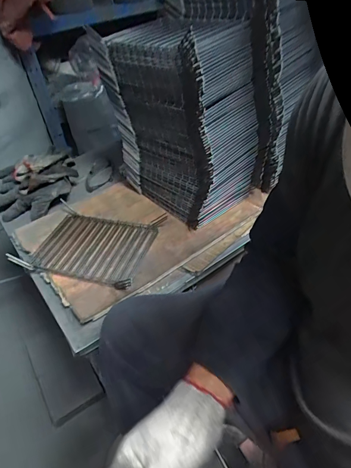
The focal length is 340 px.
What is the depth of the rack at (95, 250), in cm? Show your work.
Edge pixels: (7, 253), (133, 278)
Actual size ≈ 30.0 cm
Size in pixels = √((133 - 7)² + (278 - 253)²) = 128 px
Depth = focal length × actual size / size in pixels = 340 × 30.0 / 128 = 79.7 cm
